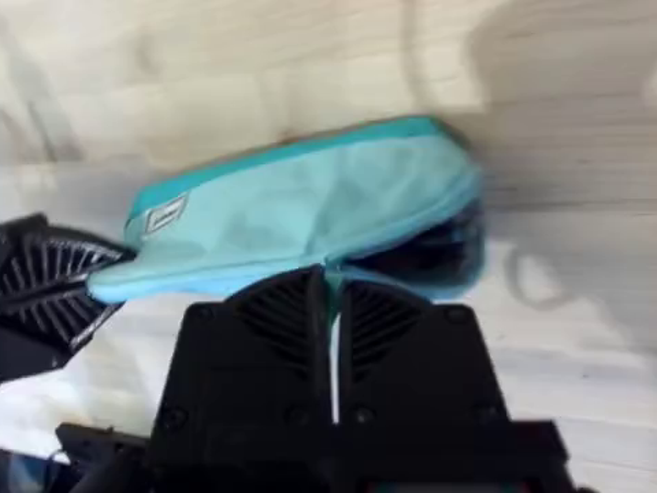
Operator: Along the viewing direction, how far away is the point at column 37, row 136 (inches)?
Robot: 14.7in
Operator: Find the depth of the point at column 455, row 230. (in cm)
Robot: 23.9cm
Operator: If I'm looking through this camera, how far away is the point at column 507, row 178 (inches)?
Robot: 10.7in
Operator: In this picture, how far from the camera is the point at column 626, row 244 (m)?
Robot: 0.266m
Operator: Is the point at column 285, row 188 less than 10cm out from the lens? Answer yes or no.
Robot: No
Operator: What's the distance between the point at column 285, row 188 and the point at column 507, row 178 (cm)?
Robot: 12.0cm
